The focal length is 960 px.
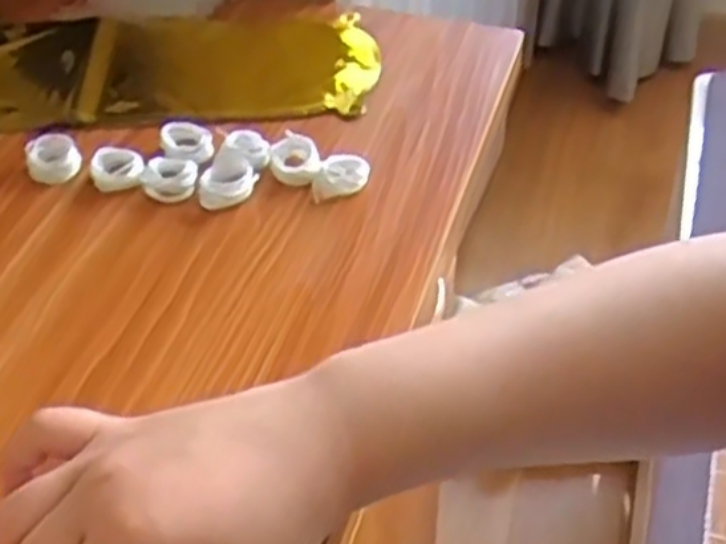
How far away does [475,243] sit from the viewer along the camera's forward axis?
5.798 ft

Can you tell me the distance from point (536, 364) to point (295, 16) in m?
0.379

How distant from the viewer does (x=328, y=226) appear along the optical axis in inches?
20.48

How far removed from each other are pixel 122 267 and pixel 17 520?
0.185 metres

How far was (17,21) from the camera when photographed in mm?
674

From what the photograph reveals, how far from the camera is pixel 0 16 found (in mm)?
680

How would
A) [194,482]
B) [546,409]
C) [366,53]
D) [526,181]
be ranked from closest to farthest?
[194,482], [546,409], [366,53], [526,181]

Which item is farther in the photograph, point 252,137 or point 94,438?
point 252,137

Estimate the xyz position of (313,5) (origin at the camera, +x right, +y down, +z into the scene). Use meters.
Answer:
(-0.035, -0.188, 0.681)

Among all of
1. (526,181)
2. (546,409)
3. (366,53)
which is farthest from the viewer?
(526,181)

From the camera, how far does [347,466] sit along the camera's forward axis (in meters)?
0.345

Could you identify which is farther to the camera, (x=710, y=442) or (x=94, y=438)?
(x=710, y=442)

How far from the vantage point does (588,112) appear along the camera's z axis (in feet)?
5.228

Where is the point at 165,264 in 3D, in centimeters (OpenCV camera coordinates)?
(-10.2, -0.4, 49.7)

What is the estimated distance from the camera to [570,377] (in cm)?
39.0

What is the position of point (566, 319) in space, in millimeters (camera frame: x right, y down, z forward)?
(82, 19, 387)

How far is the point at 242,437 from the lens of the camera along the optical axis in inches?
13.18

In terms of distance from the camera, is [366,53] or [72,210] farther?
[366,53]

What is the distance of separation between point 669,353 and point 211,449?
19.5cm

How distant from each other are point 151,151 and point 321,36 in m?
0.179

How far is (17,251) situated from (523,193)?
4.299 ft

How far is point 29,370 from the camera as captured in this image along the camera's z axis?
0.439m
